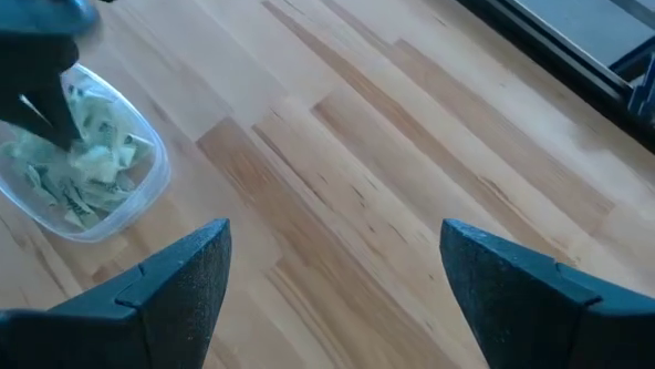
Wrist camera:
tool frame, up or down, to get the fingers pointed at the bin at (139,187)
Down.
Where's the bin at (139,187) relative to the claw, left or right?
Left.
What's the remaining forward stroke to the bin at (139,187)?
About 16 centimetres.
